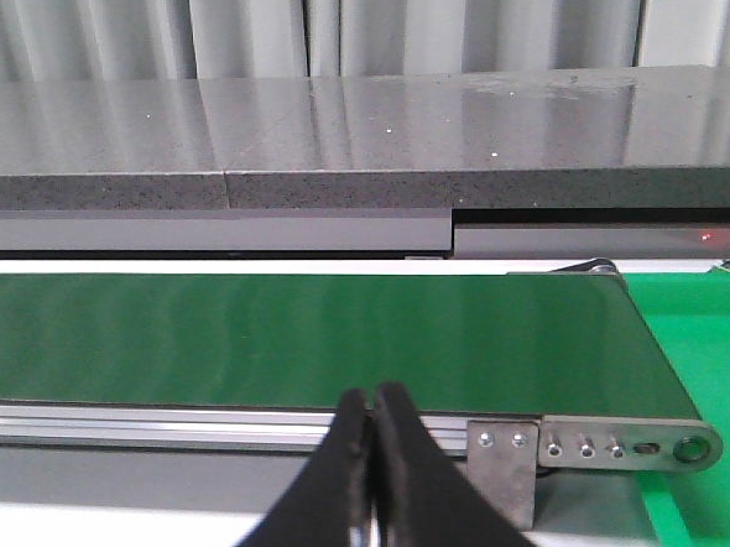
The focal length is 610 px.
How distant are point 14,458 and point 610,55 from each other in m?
1.109

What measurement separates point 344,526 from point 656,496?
0.914 ft

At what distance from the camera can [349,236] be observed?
0.623m

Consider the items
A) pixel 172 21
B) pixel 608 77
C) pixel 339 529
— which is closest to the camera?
pixel 339 529

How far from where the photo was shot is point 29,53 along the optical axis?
1.220m

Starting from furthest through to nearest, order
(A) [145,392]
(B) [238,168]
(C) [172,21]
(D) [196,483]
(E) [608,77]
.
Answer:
(C) [172,21] > (E) [608,77] > (B) [238,168] > (D) [196,483] > (A) [145,392]

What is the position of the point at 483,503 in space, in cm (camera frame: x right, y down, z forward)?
(1.4, 2.8, 7.5)

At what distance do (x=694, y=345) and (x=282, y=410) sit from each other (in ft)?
1.058

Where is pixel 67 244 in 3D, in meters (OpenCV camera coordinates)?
(-0.319, -0.031, 0.659)

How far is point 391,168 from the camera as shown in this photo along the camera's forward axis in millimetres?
586

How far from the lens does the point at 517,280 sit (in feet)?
1.375

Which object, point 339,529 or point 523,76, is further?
point 523,76

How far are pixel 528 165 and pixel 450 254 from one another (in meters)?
0.118

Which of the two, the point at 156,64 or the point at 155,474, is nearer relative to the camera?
the point at 155,474

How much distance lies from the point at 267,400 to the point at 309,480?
0.240 meters

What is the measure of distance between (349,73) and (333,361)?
3.030ft

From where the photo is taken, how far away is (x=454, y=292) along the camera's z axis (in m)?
0.408

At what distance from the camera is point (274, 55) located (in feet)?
3.814

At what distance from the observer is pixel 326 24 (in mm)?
1121

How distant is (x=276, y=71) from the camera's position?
117.7 centimetres

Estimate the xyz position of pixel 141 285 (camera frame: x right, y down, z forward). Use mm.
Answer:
(-159, 8, 438)

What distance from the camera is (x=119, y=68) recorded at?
4.012 ft

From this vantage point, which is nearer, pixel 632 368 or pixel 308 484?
pixel 308 484
